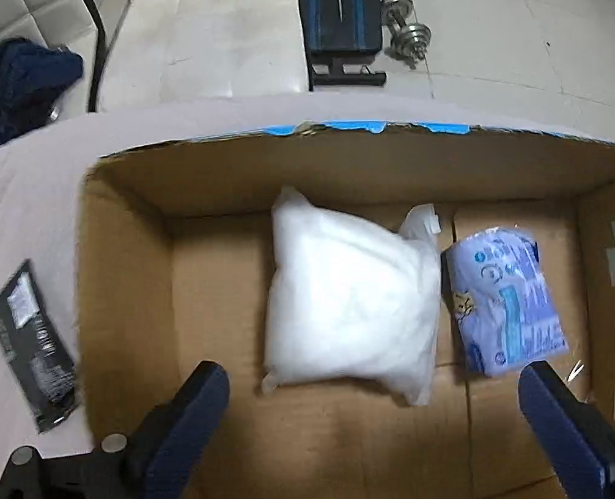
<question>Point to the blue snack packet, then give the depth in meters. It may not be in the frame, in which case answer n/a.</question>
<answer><510, 306>, 0.21 meters</answer>
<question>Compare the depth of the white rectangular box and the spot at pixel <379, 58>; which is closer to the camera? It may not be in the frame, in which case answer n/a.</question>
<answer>n/a</answer>
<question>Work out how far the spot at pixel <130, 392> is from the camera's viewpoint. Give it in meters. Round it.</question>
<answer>0.17 meters.</answer>
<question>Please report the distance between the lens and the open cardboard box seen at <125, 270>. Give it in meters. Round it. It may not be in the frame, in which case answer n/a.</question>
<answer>0.19 meters.</answer>
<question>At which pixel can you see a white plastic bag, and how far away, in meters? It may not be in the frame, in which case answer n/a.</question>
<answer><348, 300>, 0.19 meters</answer>
